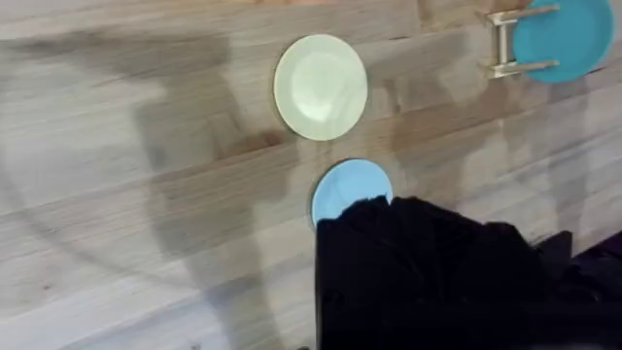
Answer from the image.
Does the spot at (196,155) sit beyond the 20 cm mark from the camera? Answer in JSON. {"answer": true}
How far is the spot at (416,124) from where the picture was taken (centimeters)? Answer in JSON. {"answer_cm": 46.6}
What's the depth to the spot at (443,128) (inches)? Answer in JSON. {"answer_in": 19.1}
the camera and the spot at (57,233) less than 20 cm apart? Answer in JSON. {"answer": false}
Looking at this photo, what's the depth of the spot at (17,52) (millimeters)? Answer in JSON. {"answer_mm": 293}
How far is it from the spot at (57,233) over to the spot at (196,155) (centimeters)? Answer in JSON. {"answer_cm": 14.1}
